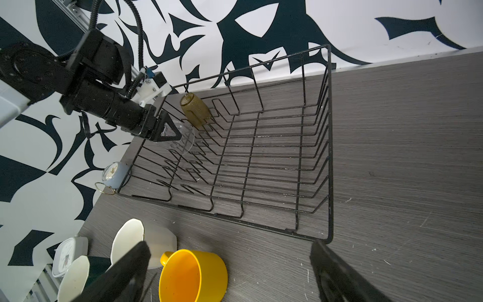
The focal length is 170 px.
the yellow mug near [191, 277] left or right of hand ... Left.
gripper advance needed to reach the yellow mug near [191, 277] ... 125 mm.
